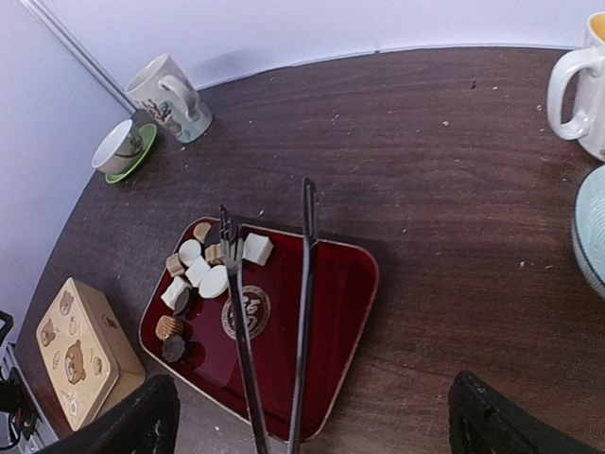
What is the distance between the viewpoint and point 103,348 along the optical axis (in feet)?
0.918

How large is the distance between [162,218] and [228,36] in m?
0.346

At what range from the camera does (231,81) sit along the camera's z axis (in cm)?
57.3

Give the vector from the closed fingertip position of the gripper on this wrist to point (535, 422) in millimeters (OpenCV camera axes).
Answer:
(54, -7, -39)

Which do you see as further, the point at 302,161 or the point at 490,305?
the point at 302,161

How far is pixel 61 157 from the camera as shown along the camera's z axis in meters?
0.627

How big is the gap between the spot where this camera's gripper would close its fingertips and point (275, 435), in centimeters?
16.0

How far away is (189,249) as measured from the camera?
34.7cm

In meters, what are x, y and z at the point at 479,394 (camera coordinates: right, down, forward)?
(0.048, 0.047, 0.072)

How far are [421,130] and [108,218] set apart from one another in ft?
1.758

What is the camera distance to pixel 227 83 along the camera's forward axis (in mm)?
574

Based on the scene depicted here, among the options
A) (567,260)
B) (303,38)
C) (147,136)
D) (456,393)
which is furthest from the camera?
(147,136)

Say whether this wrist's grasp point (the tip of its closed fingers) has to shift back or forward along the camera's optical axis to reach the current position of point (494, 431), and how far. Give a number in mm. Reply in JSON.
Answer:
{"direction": "back", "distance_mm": 31}

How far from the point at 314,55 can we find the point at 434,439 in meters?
0.544

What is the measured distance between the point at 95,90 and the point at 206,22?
44.2 centimetres

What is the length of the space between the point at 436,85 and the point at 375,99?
79 mm

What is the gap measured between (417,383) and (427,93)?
0.313 meters

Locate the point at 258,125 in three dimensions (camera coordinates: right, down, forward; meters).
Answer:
(-0.070, -0.144, 0.446)

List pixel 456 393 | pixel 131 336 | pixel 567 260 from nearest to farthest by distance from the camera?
pixel 456 393 → pixel 567 260 → pixel 131 336

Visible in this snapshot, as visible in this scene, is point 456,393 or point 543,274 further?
point 543,274

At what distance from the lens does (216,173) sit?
0.428 meters

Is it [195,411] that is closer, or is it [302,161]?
[195,411]

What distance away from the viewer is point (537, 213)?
0.224 metres

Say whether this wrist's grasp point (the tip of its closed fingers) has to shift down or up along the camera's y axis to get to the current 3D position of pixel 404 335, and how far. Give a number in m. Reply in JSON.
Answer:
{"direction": "down", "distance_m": 0.029}

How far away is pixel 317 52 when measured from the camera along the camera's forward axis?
0.486 meters

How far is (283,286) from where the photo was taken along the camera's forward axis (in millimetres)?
292

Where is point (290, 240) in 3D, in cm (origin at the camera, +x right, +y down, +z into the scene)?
(-1.5, 1.5, 29.8)
